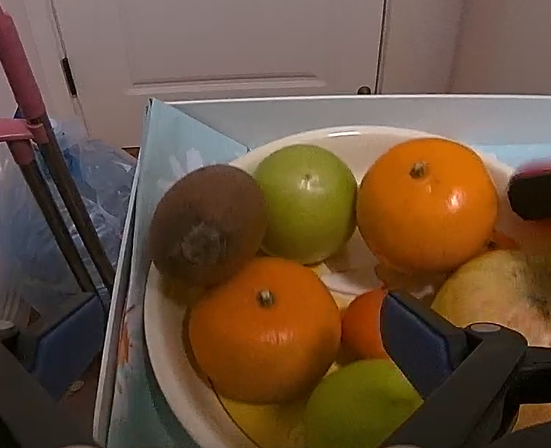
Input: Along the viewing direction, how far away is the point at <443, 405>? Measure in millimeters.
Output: 77 mm
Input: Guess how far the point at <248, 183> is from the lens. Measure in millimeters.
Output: 210 mm
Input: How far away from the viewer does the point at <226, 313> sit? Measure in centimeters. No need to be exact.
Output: 20 cm
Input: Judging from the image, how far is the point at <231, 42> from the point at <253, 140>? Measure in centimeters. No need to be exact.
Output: 99 cm
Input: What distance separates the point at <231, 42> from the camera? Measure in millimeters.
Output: 1217 mm
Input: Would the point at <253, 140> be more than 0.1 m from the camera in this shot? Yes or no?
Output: yes
